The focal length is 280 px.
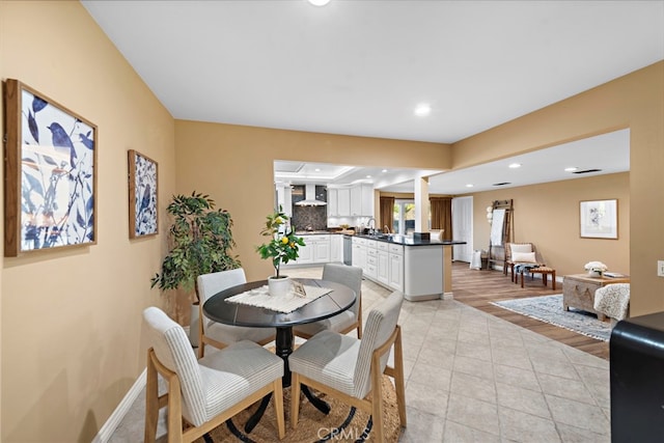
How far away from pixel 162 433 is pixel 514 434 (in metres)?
2.14

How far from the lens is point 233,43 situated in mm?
1846

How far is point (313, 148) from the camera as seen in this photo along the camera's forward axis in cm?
379

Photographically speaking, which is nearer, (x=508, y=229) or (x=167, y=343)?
(x=167, y=343)

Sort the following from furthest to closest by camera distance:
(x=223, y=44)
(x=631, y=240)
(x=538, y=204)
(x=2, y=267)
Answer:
(x=538, y=204) → (x=631, y=240) → (x=223, y=44) → (x=2, y=267)

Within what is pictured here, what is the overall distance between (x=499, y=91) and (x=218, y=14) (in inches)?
93.0

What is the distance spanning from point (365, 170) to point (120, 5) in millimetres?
4509

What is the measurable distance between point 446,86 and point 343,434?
2.72 metres

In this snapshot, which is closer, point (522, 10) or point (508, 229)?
point (522, 10)

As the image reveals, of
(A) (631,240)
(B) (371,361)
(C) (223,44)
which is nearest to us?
(B) (371,361)

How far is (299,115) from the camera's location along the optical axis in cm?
317

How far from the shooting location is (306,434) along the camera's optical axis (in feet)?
5.56

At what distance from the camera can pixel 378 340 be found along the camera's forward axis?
1.43m

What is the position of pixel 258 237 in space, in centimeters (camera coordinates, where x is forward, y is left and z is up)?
(351, 90, -19)

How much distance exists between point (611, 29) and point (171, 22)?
2625 mm

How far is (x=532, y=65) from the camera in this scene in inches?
83.8

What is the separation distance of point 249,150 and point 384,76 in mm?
1905

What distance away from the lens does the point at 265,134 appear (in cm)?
357

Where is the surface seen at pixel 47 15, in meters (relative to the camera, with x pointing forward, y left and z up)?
(1.26, 1.26, 0.92)

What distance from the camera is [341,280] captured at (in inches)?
111

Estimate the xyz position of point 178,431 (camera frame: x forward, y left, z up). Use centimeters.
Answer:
(124, 67, -91)

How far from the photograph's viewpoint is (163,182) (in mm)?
2840

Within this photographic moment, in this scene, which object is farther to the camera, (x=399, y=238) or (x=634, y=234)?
(x=399, y=238)
